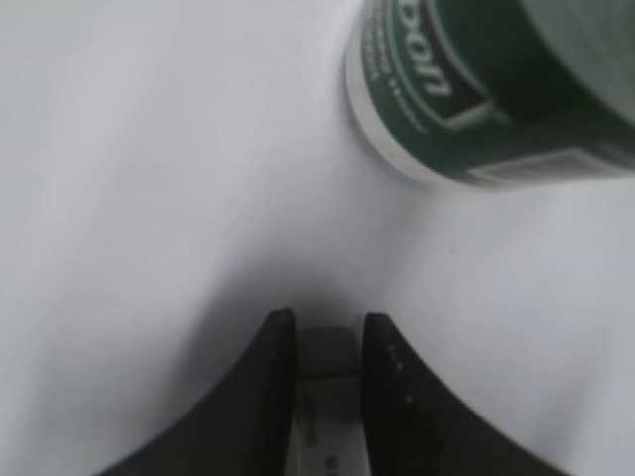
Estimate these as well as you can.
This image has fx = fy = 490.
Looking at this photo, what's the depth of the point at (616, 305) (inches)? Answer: 5.1 inches
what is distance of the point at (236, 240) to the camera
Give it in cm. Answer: 11.6 centimetres
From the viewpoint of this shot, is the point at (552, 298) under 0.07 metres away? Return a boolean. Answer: False
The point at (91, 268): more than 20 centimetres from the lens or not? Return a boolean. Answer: False
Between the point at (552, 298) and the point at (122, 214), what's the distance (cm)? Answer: 10.9 centimetres
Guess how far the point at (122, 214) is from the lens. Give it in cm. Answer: 11.2 centimetres
